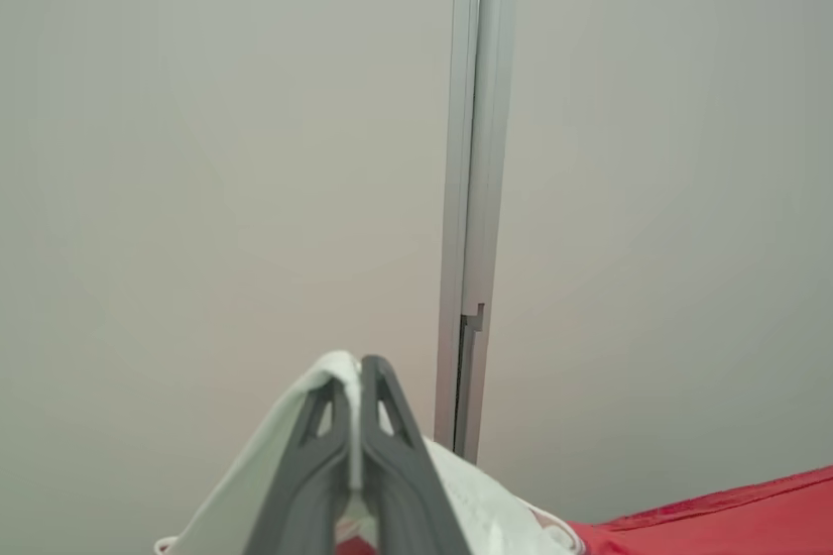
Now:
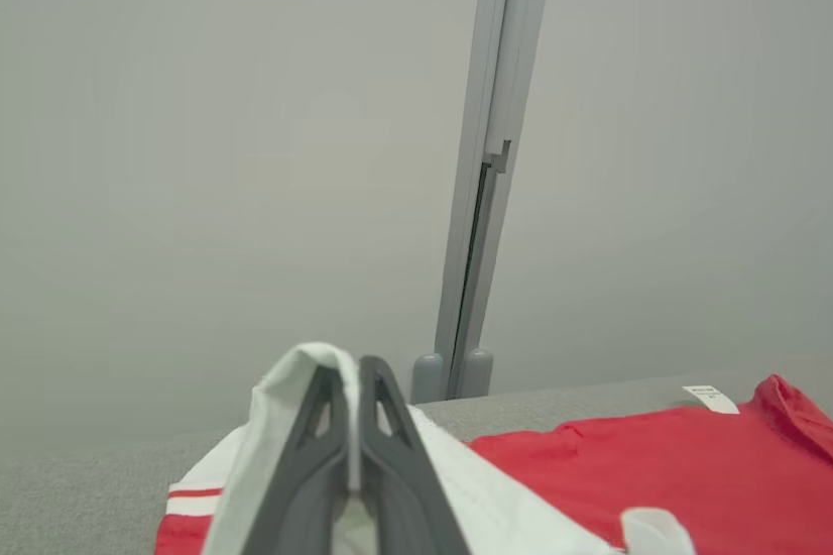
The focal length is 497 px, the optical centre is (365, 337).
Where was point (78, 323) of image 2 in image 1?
[76, 493]
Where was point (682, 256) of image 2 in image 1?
[652, 389]
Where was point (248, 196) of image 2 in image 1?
[248, 364]
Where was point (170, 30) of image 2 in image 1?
[181, 229]
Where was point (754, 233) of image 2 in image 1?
[714, 363]
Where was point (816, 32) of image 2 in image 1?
[735, 194]
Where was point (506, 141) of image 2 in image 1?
[480, 304]
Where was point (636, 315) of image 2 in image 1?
[619, 446]
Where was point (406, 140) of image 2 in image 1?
[391, 307]
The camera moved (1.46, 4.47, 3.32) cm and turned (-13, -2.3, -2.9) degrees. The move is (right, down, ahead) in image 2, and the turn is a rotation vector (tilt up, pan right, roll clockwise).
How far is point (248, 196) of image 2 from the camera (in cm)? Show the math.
In image 1: (248, 364)
Lens distortion: small
Without the rotation = (248, 364) rotated by (13, 2.3, 2.9) degrees = (269, 245)
Shift in y = 245 - 196 = 49 px
Pixels from centre = 245 - 337 = -92 px
Depth = (focal length * move down - pixels from centre * move ahead) / shift = (497 * 4.47 - (-92) * 3.32) / 49 = (2221.59 - (-305.44)) / 49 = 2527.03 / 49 = 51.6 cm
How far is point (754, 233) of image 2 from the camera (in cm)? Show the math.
In image 1: (714, 363)
Lens distortion: too large to triangulate
Depth ~ 65.6 cm
